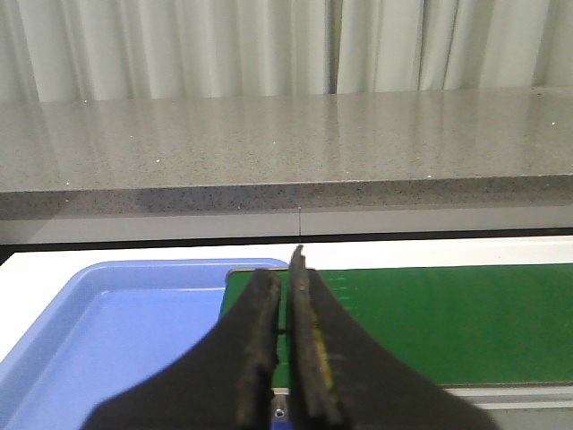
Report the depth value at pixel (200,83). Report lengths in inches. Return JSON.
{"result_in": 44.6}
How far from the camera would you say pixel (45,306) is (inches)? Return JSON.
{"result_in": 20.3}
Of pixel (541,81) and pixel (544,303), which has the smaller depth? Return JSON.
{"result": "pixel (544,303)"}
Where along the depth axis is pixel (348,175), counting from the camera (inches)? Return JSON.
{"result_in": 24.2}
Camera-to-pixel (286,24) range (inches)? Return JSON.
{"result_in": 42.3}
